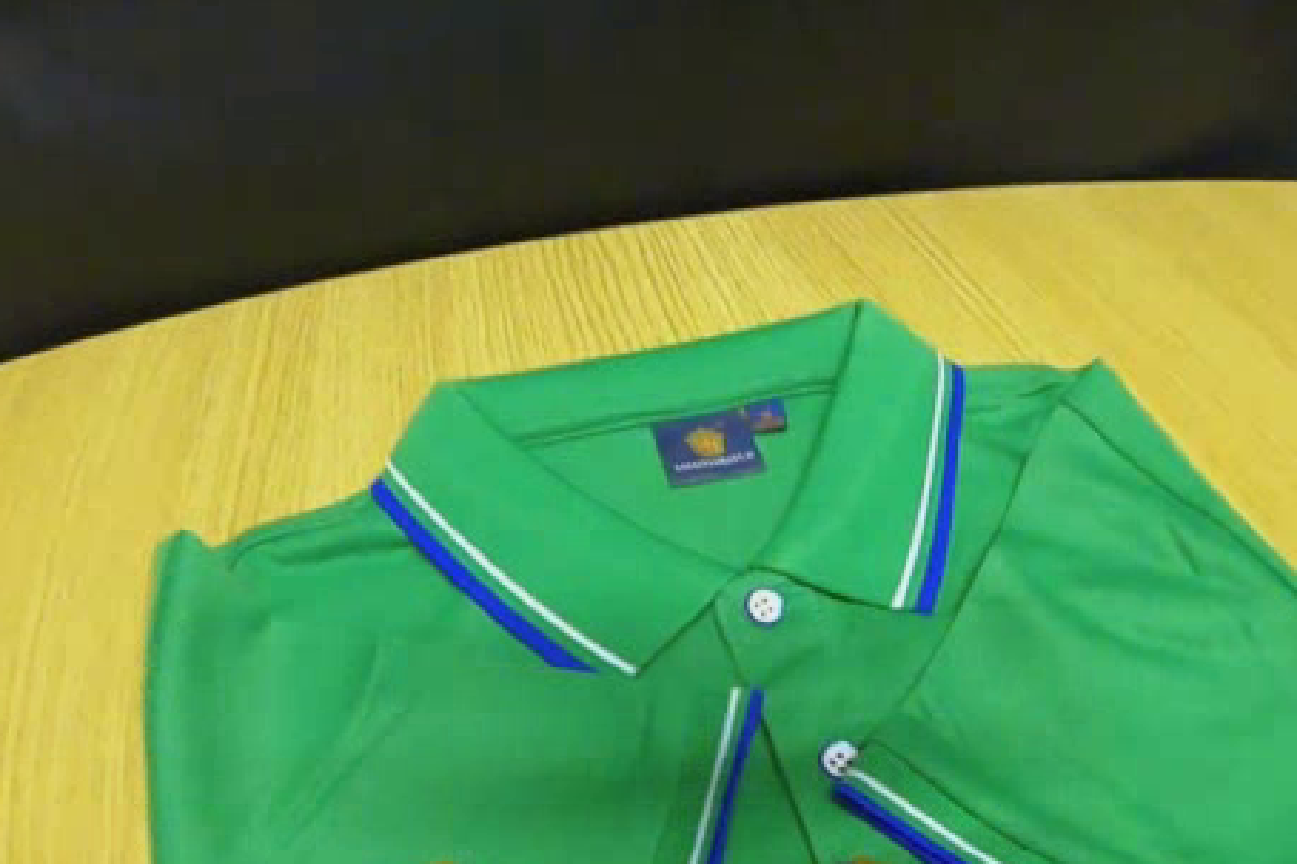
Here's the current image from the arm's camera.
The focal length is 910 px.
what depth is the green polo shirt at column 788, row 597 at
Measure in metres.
0.221 metres
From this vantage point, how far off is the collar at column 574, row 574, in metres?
0.227 metres
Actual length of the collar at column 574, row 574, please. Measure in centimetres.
15.4 centimetres
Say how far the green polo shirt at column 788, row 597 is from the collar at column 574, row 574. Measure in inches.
2.1 inches
